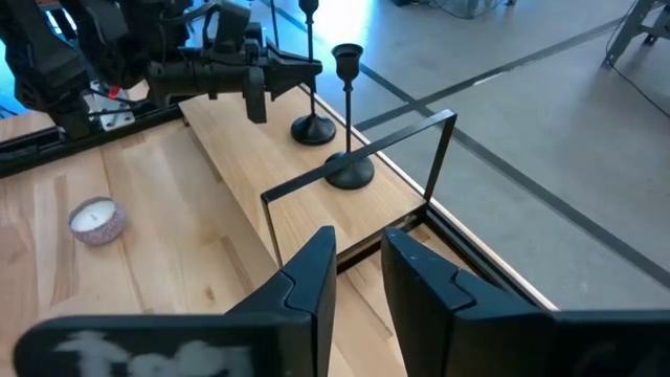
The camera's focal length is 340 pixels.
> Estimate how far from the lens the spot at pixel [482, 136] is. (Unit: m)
Looks like 1.80 m.
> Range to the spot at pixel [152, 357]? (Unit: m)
I'd say 0.03 m.
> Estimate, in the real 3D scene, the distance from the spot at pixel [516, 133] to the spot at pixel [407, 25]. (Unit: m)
approx 1.48 m
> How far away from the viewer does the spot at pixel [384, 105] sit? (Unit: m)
2.02 m or so.
